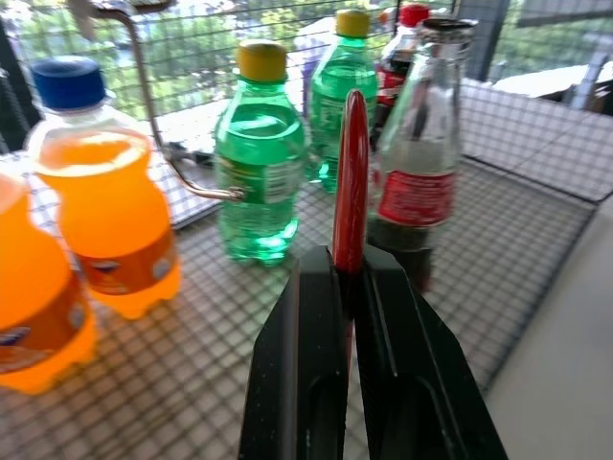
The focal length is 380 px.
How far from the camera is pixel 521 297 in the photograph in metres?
0.281

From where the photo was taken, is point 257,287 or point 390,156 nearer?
point 390,156

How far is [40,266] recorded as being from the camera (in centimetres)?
17.8

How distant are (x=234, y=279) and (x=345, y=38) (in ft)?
0.700

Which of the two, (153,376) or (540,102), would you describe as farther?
(540,102)

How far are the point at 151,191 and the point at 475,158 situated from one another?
14.55 inches

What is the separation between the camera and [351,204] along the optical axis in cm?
7.9

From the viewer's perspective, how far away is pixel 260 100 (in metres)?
0.228

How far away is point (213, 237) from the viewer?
1.062ft

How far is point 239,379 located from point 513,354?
17.6 centimetres

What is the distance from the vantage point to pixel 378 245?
0.243 metres

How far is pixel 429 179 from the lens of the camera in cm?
20.6

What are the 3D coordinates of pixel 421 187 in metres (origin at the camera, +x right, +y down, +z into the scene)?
(0.064, -0.026, 0.208)

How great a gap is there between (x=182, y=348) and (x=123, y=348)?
37 mm

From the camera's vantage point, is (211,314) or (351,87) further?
(351,87)

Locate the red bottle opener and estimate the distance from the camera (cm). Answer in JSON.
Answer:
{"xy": [351, 181], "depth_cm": 8.0}

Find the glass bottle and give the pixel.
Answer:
[420,163]

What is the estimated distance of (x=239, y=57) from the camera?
219 millimetres

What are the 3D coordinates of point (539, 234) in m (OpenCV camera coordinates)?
(0.212, 0.001, 0.339)
